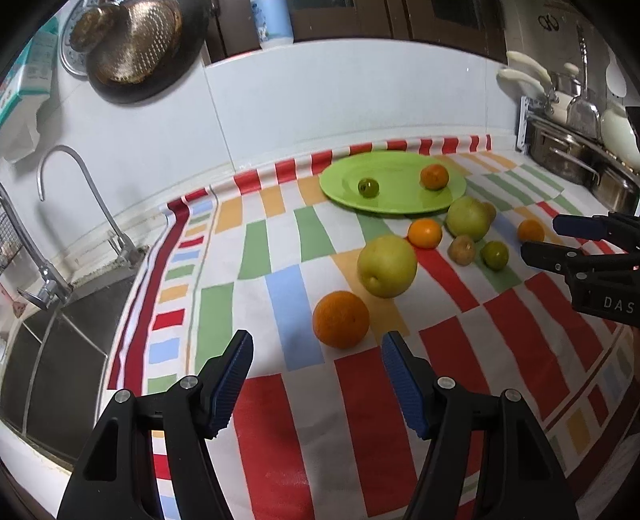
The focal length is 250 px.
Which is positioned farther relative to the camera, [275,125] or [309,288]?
[275,125]

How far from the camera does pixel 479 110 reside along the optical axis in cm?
38.4

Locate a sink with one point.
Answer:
(52, 343)

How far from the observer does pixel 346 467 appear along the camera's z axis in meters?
0.112

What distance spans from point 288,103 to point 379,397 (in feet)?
1.378

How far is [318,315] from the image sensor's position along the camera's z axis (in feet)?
0.527

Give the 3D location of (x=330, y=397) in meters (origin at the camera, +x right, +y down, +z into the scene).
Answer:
(0.009, 0.084, 0.148)

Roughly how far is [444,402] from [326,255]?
0.198 m

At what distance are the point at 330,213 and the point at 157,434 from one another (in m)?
0.307

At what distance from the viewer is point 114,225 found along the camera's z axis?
0.300 m

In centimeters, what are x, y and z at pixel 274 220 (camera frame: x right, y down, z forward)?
(-5.8, -6.9, 32.2)

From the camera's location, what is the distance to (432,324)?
0.570ft

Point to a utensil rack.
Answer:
(523, 123)

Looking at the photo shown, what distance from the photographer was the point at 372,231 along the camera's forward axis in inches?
10.56

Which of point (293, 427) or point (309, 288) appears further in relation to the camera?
point (309, 288)

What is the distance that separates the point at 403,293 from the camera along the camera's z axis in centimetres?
20.0

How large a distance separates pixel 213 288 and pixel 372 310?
6.34 inches

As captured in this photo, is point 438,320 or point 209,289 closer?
point 438,320

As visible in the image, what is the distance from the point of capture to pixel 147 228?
1.300 ft
